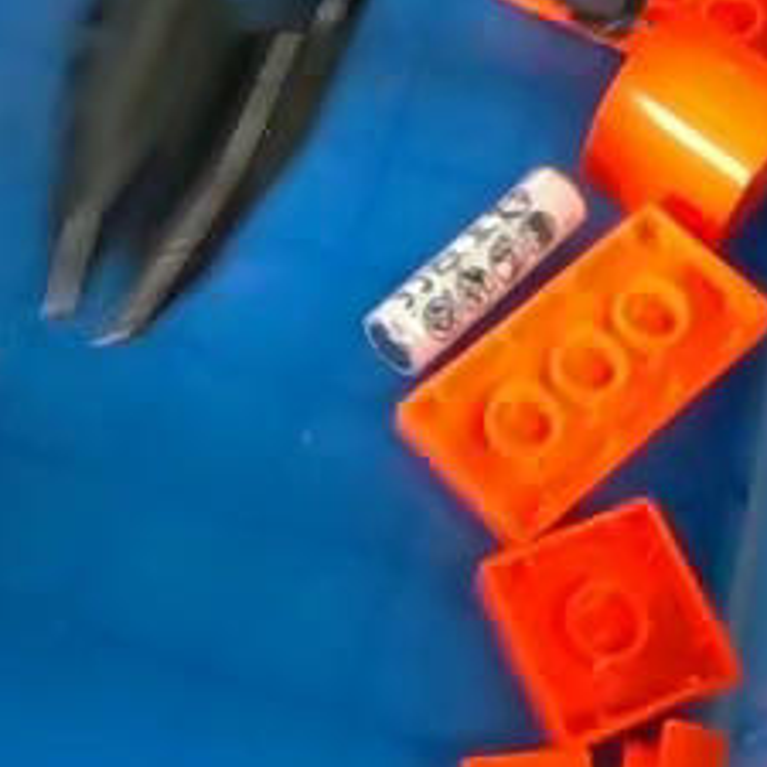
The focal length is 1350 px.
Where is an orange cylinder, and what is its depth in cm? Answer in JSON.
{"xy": [703, 127], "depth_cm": 22.9}
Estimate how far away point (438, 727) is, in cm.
20.5
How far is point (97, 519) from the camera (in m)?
0.22
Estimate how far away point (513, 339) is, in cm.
22.2
